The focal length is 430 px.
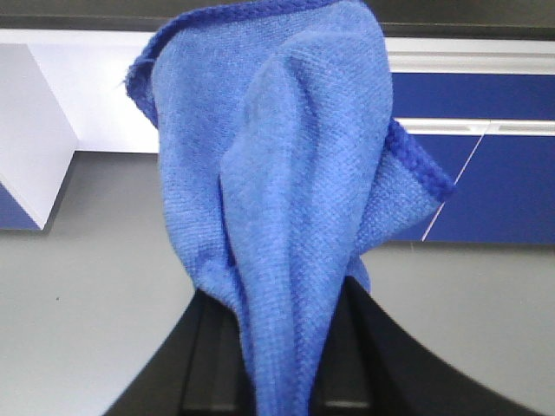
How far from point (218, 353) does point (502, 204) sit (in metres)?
1.097

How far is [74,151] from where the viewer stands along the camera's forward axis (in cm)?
138.6

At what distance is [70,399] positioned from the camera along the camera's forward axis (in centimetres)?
102.7

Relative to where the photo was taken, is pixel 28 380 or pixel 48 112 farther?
pixel 48 112

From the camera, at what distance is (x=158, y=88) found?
0.133 meters

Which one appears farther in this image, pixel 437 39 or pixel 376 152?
pixel 437 39

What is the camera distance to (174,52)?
139 mm

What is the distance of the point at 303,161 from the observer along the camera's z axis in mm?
104

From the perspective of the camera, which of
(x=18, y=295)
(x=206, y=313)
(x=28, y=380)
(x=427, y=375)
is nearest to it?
(x=427, y=375)

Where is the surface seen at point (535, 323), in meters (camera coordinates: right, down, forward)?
(0.669, 0.346, 1.131)

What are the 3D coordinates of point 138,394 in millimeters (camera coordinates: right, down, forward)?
(-22, 33, 69)

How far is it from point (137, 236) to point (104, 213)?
14.0 cm

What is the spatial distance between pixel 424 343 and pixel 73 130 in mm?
1198

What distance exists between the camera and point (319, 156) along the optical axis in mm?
106

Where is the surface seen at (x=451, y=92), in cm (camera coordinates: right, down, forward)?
(30.9, -17.6, 77.5)

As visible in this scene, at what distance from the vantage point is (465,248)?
4.136 ft

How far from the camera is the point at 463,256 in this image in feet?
4.089

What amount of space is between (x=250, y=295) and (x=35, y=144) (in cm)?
125.7

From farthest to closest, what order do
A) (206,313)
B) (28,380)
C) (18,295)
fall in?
(18,295)
(28,380)
(206,313)

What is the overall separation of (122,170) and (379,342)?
1.449 m

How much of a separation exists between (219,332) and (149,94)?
3.70 inches

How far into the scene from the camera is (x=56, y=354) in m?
1.087

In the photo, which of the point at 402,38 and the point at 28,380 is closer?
the point at 402,38
